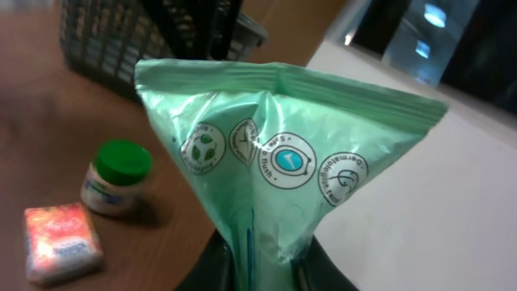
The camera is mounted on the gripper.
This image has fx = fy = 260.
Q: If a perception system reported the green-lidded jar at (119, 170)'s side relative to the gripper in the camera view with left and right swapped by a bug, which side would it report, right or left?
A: Right
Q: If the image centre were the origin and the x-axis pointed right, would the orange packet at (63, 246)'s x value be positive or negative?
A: Negative
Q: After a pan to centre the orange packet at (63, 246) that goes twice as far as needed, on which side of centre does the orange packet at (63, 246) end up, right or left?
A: Right
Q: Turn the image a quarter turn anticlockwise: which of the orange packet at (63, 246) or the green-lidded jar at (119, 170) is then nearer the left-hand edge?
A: The green-lidded jar
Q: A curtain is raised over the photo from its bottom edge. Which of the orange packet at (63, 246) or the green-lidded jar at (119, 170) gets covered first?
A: The orange packet
